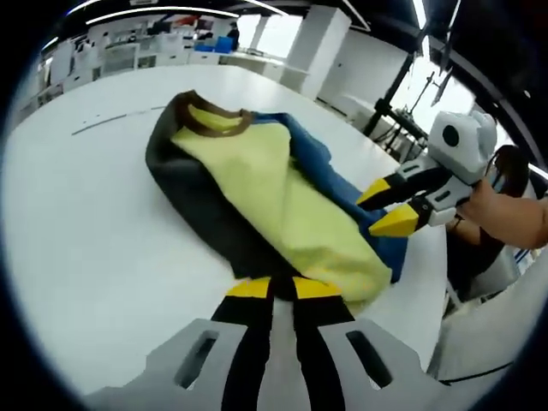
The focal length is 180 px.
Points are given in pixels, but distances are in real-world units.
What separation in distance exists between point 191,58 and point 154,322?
93.93 inches

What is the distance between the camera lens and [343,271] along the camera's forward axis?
0.122m

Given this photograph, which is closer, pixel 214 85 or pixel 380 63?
pixel 214 85

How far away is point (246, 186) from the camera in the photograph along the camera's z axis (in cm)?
14.4

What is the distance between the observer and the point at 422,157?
179 millimetres

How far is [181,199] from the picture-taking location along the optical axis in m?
0.134

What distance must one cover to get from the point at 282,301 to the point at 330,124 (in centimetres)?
45.7

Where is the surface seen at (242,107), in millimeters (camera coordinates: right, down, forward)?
(-81, -200, 337)

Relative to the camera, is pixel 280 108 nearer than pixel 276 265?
No

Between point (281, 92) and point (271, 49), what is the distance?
4943 mm

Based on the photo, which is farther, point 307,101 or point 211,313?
point 307,101

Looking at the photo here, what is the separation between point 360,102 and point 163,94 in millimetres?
2104

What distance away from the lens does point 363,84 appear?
3338 millimetres

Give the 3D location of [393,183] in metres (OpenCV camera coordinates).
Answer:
(0.125, -0.022, 0.175)

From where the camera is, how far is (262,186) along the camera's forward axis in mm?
146

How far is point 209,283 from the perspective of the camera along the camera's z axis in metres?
0.111

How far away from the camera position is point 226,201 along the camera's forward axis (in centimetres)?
14.8
